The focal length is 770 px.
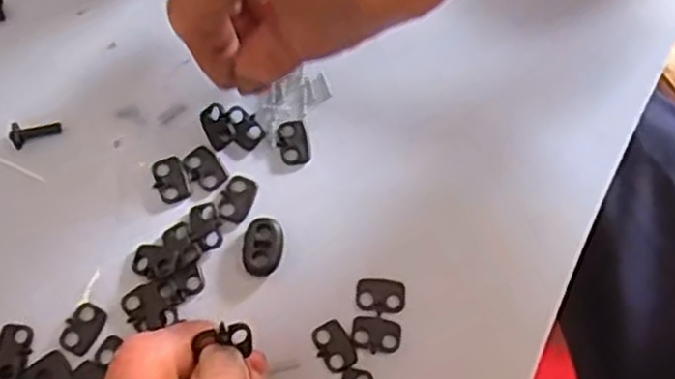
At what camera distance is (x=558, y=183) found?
0.299 meters

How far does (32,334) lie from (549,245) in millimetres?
196

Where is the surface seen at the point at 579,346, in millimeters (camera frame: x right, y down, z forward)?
(159, 103, 503)

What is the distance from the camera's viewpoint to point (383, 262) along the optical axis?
295mm

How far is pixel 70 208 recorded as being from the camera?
301mm

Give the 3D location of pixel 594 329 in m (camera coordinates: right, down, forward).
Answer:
(0.167, 0.091, 0.498)

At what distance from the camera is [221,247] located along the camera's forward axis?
0.970ft

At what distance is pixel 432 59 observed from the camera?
0.308 m

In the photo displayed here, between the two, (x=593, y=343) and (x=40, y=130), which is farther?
(x=593, y=343)

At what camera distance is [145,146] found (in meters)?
0.307

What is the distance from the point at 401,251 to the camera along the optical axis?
296 millimetres

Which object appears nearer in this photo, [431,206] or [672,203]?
[431,206]

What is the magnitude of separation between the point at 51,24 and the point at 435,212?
17.7 cm

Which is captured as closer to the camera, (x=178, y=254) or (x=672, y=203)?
(x=178, y=254)

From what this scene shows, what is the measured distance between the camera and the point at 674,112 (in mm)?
535

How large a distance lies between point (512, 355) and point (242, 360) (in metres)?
0.106

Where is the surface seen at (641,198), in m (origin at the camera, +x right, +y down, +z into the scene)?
(0.204, 0.006, 0.509)

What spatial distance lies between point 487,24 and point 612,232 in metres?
0.253

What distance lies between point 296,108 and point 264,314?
0.083 meters

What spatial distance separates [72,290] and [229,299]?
5.9 centimetres

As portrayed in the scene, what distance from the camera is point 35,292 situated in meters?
0.289
